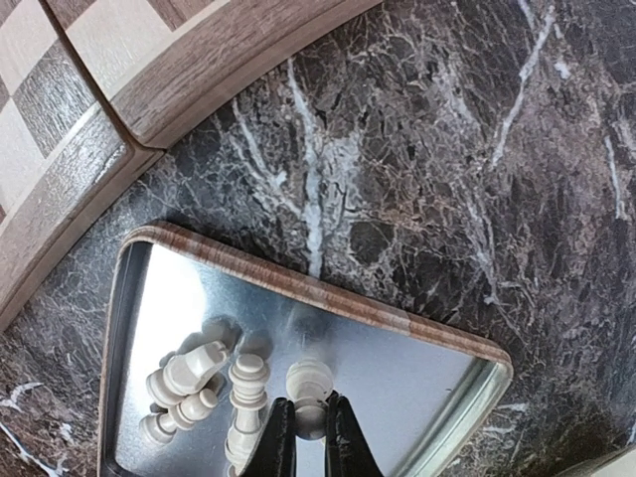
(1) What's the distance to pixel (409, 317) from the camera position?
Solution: 12.3 cm
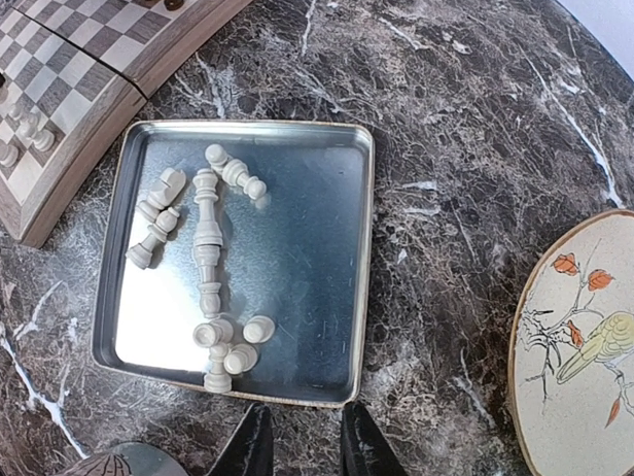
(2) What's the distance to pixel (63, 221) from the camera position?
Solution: 21.7 cm
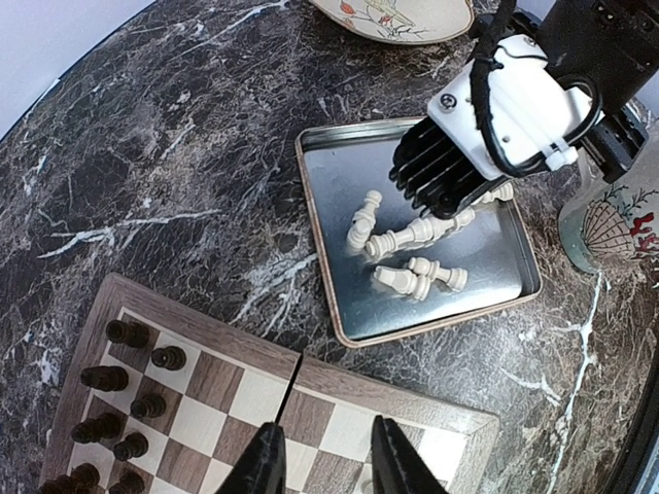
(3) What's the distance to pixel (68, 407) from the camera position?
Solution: 18.2 cm
